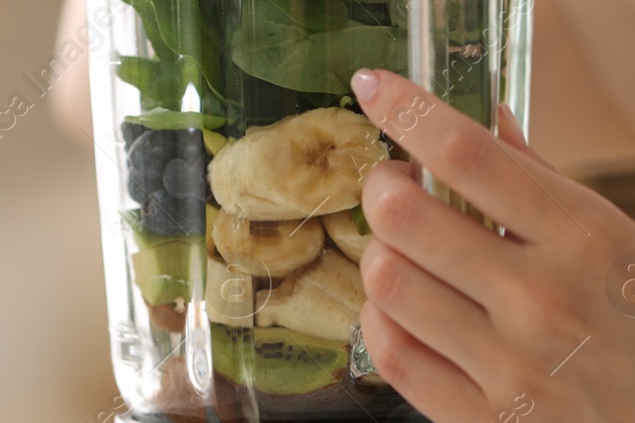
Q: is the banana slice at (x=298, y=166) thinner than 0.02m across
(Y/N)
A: N
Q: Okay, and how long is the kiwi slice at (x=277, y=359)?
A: 0.045m
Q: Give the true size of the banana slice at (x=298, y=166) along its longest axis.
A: 0.057m
